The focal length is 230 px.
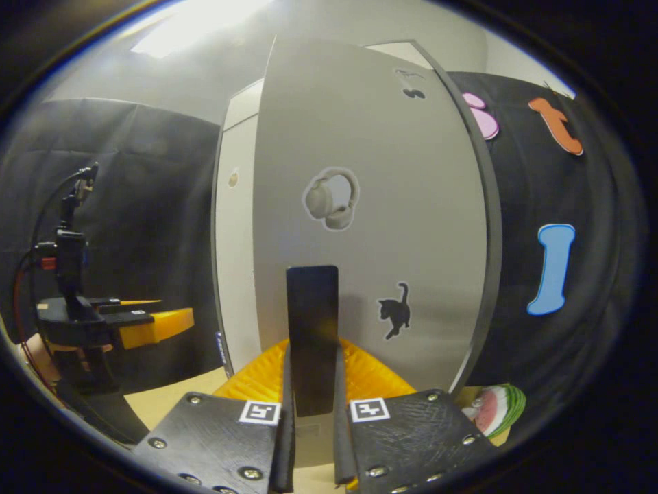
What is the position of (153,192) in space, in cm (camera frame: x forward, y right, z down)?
(55.9, -59.9, -22.2)

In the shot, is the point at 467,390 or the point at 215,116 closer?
the point at 467,390

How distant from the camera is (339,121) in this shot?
176 mm

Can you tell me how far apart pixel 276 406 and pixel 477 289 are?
218 mm

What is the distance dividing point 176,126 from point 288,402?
101.5cm

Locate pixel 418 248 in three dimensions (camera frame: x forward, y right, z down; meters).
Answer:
(0.184, 0.079, 0.001)

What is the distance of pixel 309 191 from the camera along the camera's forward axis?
17.1cm

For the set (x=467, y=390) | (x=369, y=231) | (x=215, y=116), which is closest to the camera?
(x=369, y=231)

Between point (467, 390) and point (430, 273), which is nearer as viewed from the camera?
point (430, 273)

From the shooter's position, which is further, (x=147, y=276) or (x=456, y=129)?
(x=147, y=276)

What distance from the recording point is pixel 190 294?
2.092 feet

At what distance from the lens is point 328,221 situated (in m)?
0.174

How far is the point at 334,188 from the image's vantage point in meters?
0.175

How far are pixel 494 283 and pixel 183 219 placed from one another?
840 mm

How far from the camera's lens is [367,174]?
0.587 feet

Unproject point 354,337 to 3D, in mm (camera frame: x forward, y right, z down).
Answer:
(175, 23, 88)

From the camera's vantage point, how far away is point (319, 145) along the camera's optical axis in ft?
0.567

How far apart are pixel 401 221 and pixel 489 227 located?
0.111 metres

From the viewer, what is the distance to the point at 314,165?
0.172 m

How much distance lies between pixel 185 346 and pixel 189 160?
2.619 ft

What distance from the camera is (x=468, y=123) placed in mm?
195

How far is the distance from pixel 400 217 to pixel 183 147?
2.846 feet

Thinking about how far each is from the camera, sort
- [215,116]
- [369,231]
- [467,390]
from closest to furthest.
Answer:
[369,231]
[467,390]
[215,116]
